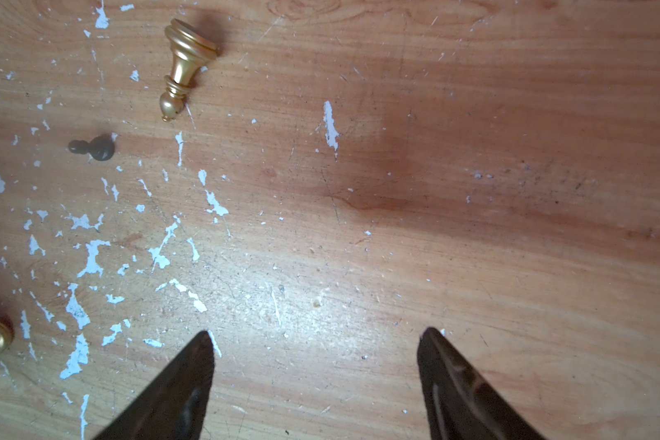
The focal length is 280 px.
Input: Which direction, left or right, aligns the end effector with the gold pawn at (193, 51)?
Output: left
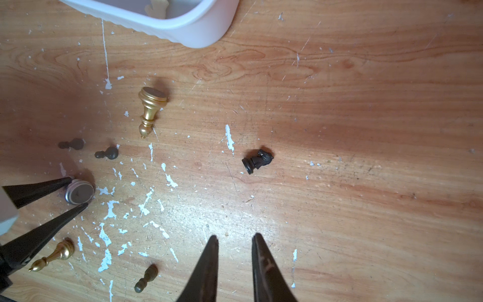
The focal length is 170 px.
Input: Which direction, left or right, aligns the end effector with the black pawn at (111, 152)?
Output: left
